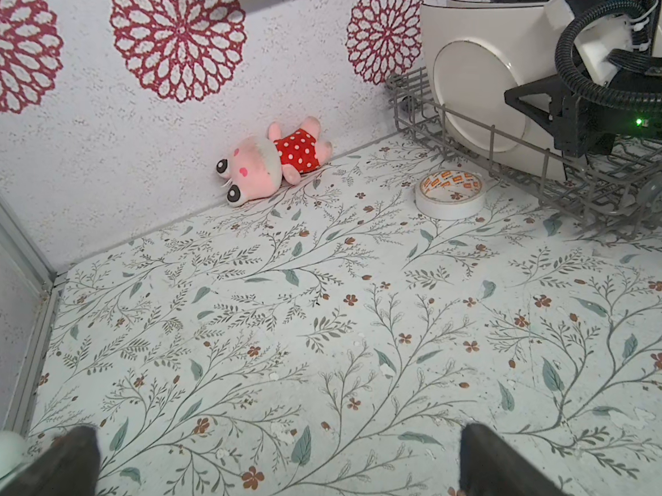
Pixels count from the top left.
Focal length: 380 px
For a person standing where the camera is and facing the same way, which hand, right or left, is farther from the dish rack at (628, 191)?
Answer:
left
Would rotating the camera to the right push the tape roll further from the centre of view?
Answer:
no
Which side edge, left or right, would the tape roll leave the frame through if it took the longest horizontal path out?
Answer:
left
